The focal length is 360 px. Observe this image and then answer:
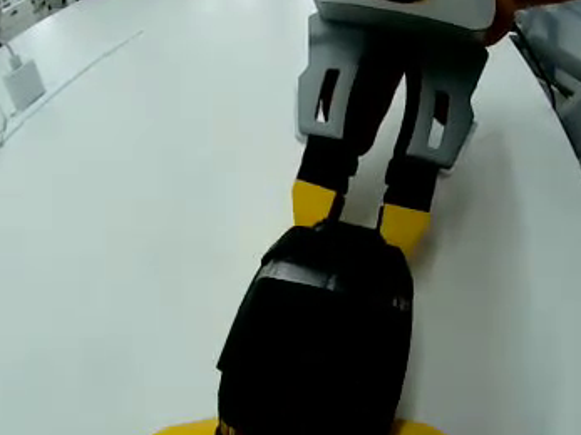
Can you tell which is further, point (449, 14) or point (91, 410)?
point (91, 410)

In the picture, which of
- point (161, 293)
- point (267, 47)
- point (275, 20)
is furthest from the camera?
point (275, 20)

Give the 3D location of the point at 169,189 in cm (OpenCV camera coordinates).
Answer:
(-8.2, -2.0, 23.2)

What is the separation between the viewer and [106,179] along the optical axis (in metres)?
0.24

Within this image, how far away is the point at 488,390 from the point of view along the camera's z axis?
0.461 ft

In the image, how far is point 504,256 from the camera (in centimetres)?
19.2

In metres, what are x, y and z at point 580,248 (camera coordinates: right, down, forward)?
(0.212, 0.016, 0.194)

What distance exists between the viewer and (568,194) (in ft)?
0.75

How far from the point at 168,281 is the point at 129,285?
2.4 centimetres

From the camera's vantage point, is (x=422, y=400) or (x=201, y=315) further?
(x=201, y=315)

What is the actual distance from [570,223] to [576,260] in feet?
0.12

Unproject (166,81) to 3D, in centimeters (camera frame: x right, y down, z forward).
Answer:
(-13.2, -14.8, 34.2)

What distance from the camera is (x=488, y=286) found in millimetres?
179

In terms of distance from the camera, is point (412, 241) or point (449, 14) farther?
point (412, 241)

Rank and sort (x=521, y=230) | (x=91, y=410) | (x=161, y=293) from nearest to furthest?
(x=91, y=410), (x=161, y=293), (x=521, y=230)

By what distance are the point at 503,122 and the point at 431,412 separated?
28.1 centimetres

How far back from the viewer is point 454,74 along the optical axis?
5.64 inches

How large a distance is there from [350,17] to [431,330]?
6.18 inches

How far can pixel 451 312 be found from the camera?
6.69 inches

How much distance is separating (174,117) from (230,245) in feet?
0.50

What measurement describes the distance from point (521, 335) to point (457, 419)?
6.4 centimetres

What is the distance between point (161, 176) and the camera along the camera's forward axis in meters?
0.24

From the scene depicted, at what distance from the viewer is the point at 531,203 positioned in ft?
0.73
